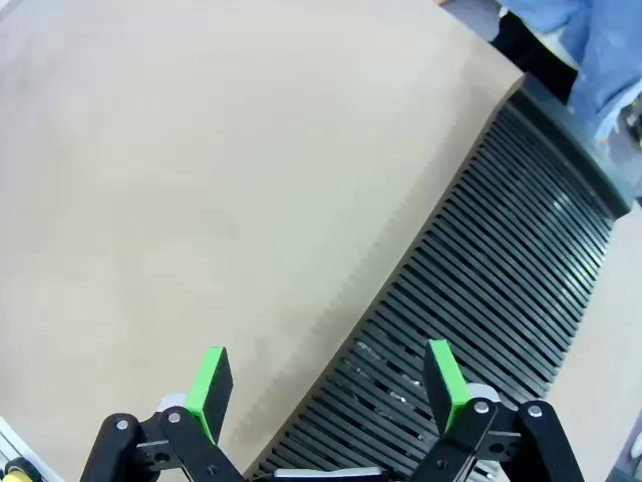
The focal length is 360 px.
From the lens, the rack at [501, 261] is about 26.2 cm away.
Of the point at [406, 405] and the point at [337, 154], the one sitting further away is the point at [337, 154].
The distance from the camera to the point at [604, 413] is 26.8 cm.
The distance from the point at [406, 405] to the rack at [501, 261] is 13.1 cm.
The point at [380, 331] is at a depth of 24.2 cm.
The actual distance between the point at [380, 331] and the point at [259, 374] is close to 9.0 cm.
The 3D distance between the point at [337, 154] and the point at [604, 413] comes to 37.6 cm.
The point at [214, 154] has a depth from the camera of 26.5 cm.
